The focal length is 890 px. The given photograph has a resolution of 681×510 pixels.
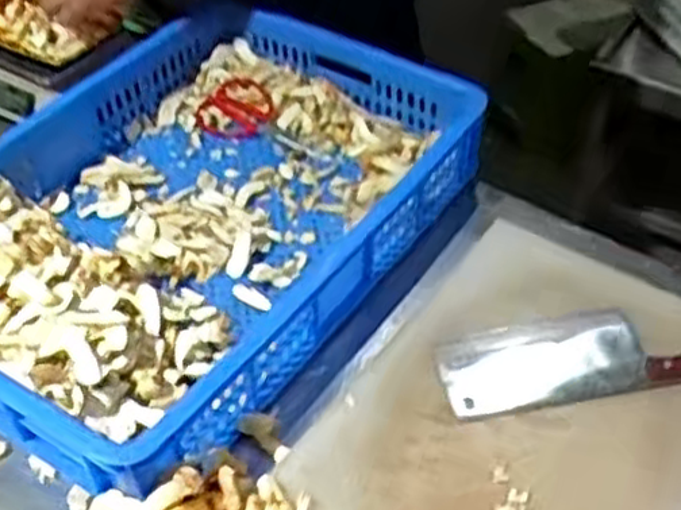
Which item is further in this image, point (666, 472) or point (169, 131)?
point (169, 131)

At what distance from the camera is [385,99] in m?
1.072

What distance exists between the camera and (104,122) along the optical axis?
1.084 m

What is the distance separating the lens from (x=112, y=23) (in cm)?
115.1

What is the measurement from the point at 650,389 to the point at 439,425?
0.189 metres

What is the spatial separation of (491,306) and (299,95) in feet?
1.238

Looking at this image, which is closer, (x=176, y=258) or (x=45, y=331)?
(x=45, y=331)

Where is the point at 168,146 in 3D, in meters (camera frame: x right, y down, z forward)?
(-0.209, -0.132, 1.091)

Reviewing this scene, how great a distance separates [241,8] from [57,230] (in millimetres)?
379

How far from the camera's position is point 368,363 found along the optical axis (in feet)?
2.693

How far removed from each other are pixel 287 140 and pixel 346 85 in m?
0.106

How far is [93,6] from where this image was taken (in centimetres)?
113.7

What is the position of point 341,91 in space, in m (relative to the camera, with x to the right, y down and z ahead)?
(0.001, -0.202, 1.108)

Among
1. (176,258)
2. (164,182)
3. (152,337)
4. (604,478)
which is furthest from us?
(164,182)

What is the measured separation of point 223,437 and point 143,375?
0.295 ft

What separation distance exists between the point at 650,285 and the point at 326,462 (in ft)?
1.280

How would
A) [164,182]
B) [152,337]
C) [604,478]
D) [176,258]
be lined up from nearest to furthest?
[604,478] < [152,337] < [176,258] < [164,182]

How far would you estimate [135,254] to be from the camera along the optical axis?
2.980ft

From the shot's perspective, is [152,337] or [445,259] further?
[445,259]

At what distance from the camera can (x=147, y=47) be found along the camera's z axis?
3.621 ft

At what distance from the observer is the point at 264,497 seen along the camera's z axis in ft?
2.390

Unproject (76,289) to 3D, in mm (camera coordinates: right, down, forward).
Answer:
(-244, 32, 829)

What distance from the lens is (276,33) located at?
113.0 cm
